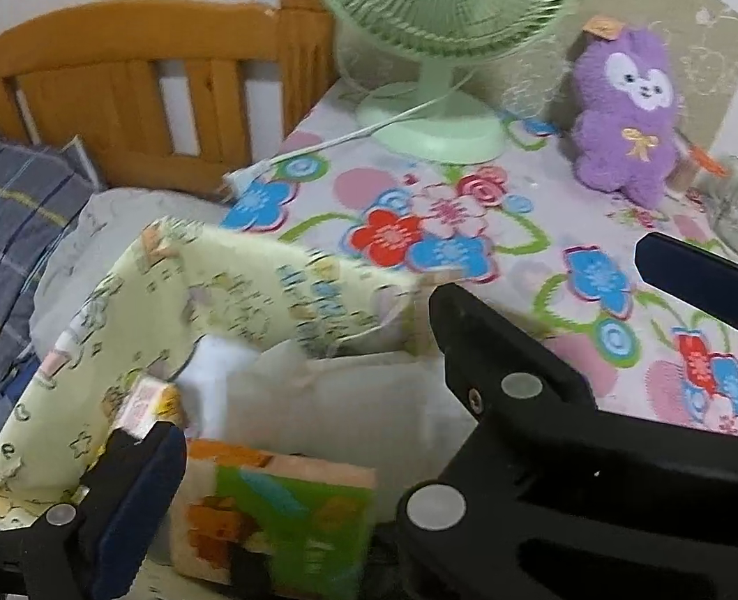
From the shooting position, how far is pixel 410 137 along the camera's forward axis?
1.373ft

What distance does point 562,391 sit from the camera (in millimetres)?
63

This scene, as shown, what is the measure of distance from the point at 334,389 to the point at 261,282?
2.61 inches

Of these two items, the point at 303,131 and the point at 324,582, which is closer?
the point at 324,582

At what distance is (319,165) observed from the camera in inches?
15.62

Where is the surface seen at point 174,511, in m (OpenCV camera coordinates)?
(-0.069, 0.077, 0.130)

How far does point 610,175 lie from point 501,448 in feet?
1.523

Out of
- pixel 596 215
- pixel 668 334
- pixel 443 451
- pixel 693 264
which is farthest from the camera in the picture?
pixel 596 215

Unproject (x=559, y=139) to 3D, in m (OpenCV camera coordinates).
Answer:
(0.255, -0.210, 0.499)

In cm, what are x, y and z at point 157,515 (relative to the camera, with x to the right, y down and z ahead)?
(-4.7, 4.9, 8.0)

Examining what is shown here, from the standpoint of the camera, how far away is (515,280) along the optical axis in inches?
12.84

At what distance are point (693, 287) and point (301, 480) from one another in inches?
5.75

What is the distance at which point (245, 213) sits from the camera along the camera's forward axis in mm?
346

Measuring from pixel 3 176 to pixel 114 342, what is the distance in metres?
0.723

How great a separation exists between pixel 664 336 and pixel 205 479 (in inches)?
14.25

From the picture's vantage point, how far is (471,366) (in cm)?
7.7

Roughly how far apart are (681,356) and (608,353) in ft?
0.292

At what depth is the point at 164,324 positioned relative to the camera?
0.208m

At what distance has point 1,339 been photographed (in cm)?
49.2

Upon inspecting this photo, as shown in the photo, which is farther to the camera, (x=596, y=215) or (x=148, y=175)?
(x=148, y=175)

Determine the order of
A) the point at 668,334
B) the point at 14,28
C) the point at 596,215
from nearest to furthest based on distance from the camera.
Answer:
the point at 668,334
the point at 596,215
the point at 14,28

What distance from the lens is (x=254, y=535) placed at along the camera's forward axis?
0.423 feet

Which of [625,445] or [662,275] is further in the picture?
[662,275]
